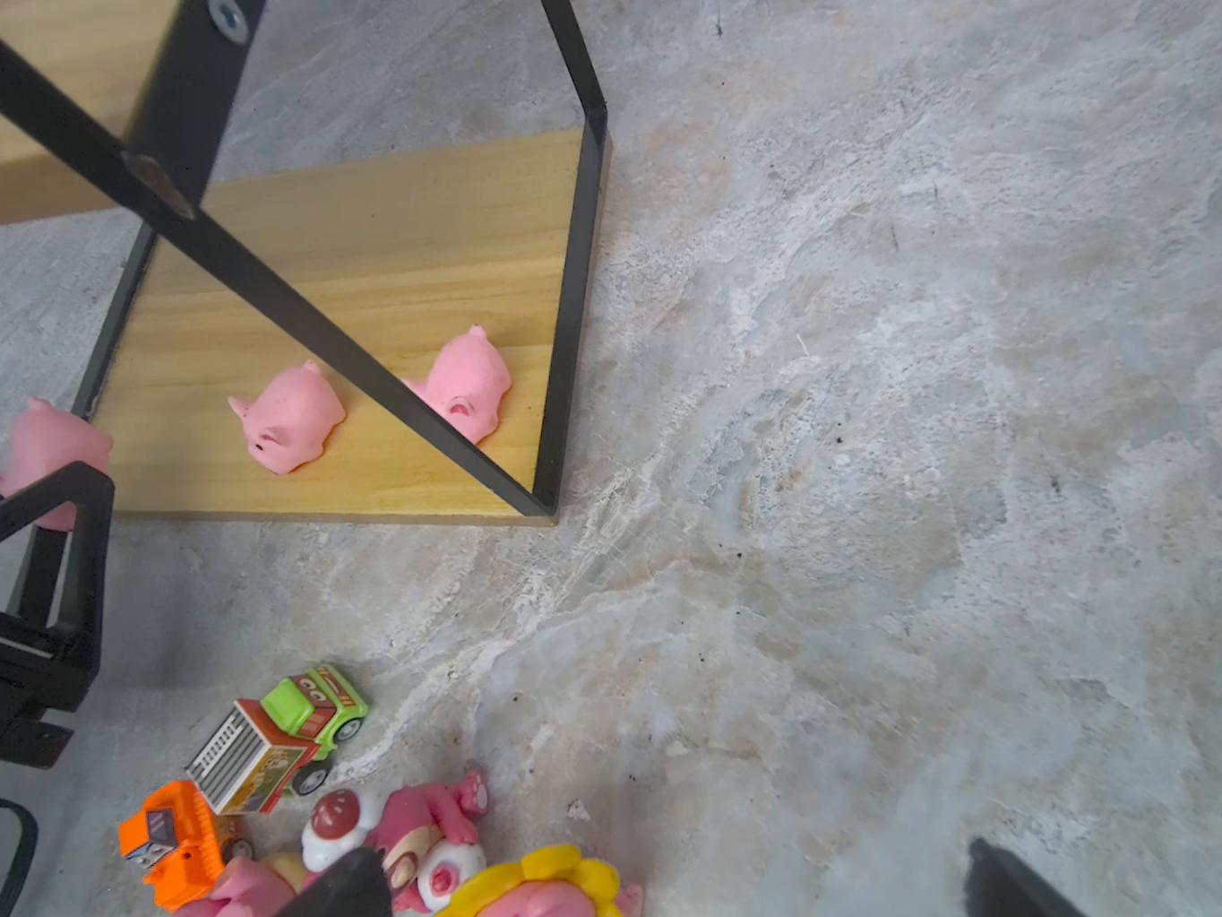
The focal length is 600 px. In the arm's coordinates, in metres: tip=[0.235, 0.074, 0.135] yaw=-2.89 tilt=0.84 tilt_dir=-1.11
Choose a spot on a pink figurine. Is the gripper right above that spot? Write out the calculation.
Pink figurine: at (296, 409)
Spot straight below the gripper: (754, 820)
Gap right in the image ≈ -0.188 m
Gap up in the image ≈ 0.157 m
Image right, in the arm's axes = (cos(yaw), sin(yaw)) = (cos(-2.89), sin(-2.89)) = (-0.969, -0.249)
Image up, in the arm's axes = (-sin(yaw), cos(yaw)) = (0.249, -0.969)
Move = gap right × image right + gap up × image up = -0.188 × (-0.969, -0.249) + 0.157 × (0.249, -0.969) = (0.221, -0.105) m
Target = tip + move = (0.235, 0.074) + (0.221, -0.105) = (0.456, -0.031) m
Length of the move = √(0.221² + (-0.105)²) = 0.245 m
Lined up (within 0.02 m)? 0.245 ≥ 0.02, so no
